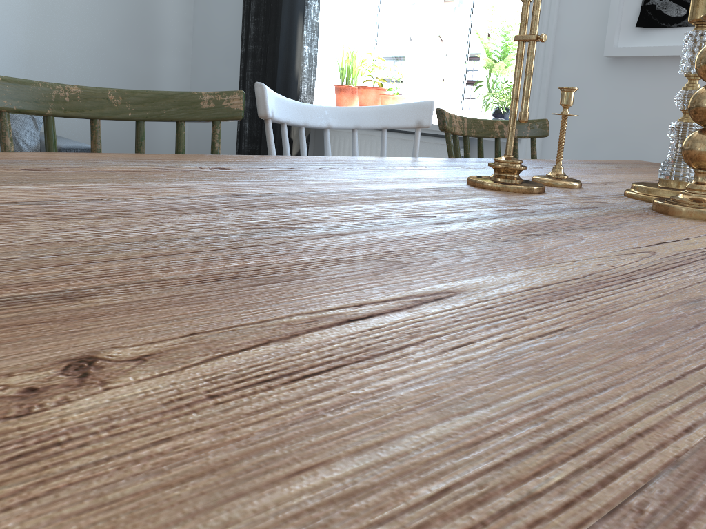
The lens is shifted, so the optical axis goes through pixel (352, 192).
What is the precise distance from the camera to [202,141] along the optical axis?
187 inches

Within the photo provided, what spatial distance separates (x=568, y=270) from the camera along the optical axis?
1.36ft

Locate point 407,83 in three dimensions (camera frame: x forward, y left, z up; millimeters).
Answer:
(3409, -308, 614)

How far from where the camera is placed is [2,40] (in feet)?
13.1

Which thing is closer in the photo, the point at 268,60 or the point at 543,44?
the point at 543,44

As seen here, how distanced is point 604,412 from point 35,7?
4652mm

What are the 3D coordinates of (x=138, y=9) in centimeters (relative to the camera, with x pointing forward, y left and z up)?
(452, 159, 136)

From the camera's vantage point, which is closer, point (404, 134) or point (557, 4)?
point (557, 4)

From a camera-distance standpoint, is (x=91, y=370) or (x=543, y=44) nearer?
(x=91, y=370)

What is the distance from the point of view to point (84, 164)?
74 centimetres

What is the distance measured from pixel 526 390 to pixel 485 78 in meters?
3.20

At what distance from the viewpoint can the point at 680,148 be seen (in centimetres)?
88

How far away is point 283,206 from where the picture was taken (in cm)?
58

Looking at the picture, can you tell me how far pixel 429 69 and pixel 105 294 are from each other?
135 inches

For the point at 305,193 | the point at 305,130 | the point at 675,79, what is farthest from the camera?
the point at 305,130

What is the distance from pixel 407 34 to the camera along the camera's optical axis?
371 centimetres

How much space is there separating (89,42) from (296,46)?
5.76 feet

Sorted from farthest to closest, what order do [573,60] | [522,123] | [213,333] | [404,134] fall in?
[404,134], [573,60], [522,123], [213,333]

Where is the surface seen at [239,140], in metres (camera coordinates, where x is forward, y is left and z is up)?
(3.93, 0.73, 0.33)

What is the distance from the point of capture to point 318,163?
39.3 inches

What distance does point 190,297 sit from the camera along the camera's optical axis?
0.30 metres

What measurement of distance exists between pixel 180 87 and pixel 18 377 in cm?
487

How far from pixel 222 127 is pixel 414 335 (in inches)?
172
